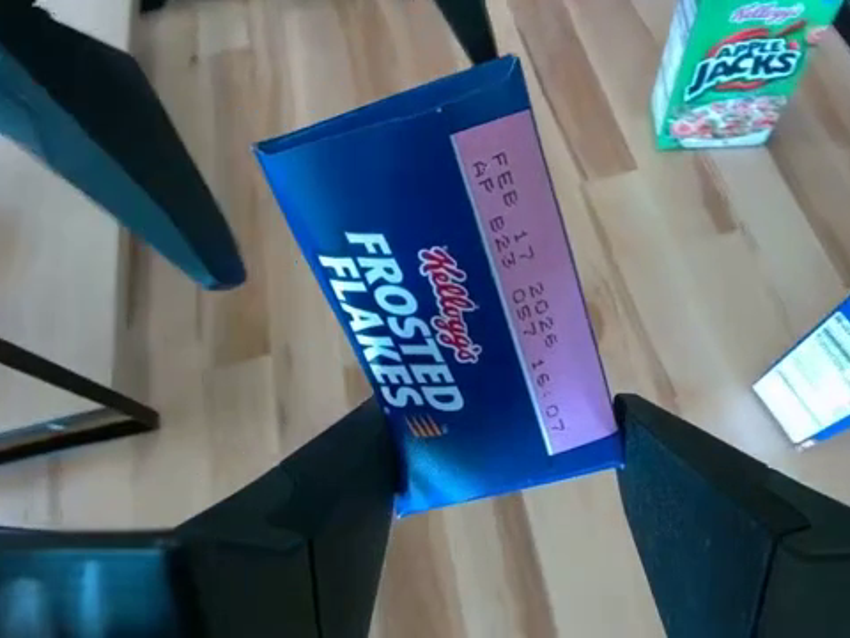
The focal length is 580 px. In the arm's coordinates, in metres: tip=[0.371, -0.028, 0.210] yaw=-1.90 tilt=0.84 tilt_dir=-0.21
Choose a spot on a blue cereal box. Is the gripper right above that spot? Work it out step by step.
Blue cereal box: at (411, 183)
Where the gripper would land: (513, 423)
Gap right in the image ≈ -0.011 m
Gap up in the image ≈ 0.024 m
Image right, in the arm's axes = (cos(yaw), sin(yaw)) = (cos(-1.90), sin(-1.90)) = (-0.323, -0.946)
Image up, in the arm's axes = (-sin(yaw), cos(yaw)) = (0.946, -0.323)
Move = gap right × image right + gap up × image up = -0.011 × (-0.323, -0.946) + 0.024 × (0.946, -0.323) = (0.026, 0.003) m
Target = tip + move = (0.371, -0.028) + (0.026, 0.003) = (0.397, -0.025) m
Distance to move = √(0.026² + 0.003²) = 0.026 m
Lined up (within 0.02 m)? 0.026 ≥ 0.02, so no
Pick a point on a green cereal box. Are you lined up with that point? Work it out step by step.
Green cereal box: at (737, 43)
Where the gripper would land: (513, 423)
Gap right in the image ≈ 0.129 m
Gap up in the image ≈ 0.251 m
Image right, in the arm's axes = (cos(yaw), sin(yaw)) = (cos(-1.90), sin(-1.90)) = (-0.323, -0.946)
Image up, in the arm's axes = (-sin(yaw), cos(yaw)) = (0.946, -0.323)
Move = gap right × image right + gap up × image up = 0.129 × (-0.323, -0.946) + 0.251 × (0.946, -0.323) = (0.196, -0.203) m
Target = tip + move = (0.371, -0.028) + (0.196, -0.203) = (0.567, -0.231) m
Distance to move = √(0.196² + (-0.203)²) = 0.282 m
Lined up (within 0.02 m)? 0.282 ≥ 0.02, so no
